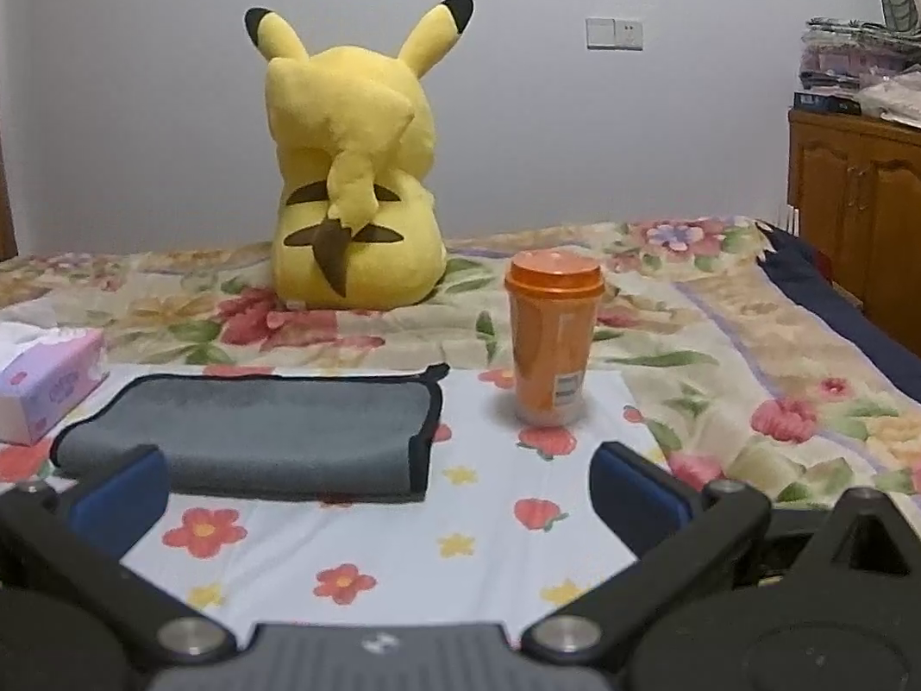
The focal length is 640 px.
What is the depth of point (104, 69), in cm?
177.8
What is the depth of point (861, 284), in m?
1.323
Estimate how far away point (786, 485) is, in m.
0.409
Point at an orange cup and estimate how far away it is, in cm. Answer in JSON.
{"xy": [554, 287], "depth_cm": 47.4}
